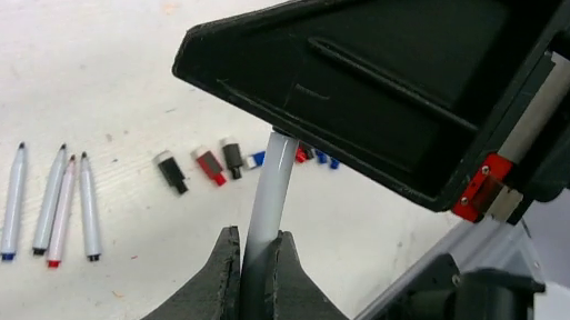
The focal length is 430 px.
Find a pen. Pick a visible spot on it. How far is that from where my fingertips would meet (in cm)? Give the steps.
Where the fingertips would meet: pixel (265, 242), depth ≈ 14.8 cm
Pen: pixel (17, 186), depth ≈ 32.0 cm
Ahead = object depth - fingertip depth = 32.0 - 14.8 = 17.2 cm
Right of the fingertips ≈ -19.5 cm
Down from the fingertips ≈ -1.3 cm
Total distance = sqrt(ahead^2 + right^2 + down^2) = sqrt(17.2^2 + (-19.5)^2 + (-1.3)^2) = 26.0 cm
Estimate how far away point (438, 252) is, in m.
0.55
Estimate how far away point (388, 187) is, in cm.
12.0
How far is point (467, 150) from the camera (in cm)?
11.5
